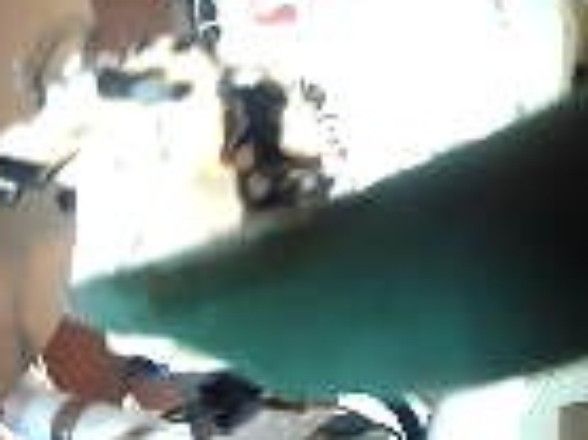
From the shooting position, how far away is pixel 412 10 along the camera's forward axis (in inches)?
126.76

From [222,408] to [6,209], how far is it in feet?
1.293

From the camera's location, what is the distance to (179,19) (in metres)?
2.529

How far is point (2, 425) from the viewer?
0.288 meters

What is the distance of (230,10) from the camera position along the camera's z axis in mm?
2823

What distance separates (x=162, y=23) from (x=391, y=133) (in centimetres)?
262.5

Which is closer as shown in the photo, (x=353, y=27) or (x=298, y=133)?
(x=298, y=133)

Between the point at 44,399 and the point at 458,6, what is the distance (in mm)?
4402

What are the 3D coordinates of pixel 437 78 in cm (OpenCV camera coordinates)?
(167.8, -155.2, 330.9)

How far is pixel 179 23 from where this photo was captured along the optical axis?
252.3 centimetres

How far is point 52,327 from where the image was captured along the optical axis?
0.365 metres

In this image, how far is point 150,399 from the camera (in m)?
1.806

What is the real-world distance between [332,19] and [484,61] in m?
1.782

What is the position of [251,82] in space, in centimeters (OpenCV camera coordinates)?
(-1.8, -6.3, 13.6)

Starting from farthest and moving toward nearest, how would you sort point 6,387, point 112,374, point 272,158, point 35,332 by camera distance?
point 112,374, point 35,332, point 6,387, point 272,158

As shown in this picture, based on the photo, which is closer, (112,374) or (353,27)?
(112,374)

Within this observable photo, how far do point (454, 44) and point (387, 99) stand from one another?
103.5cm

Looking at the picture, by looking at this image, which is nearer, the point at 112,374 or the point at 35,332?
the point at 35,332

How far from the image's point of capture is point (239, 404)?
0.364 feet

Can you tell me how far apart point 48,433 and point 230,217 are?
0.431 m

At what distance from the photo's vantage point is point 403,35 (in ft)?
10.850

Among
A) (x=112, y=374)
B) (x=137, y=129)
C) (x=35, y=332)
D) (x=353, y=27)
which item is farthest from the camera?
(x=353, y=27)

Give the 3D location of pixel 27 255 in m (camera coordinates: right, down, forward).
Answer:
(-0.354, 0.056, 0.331)
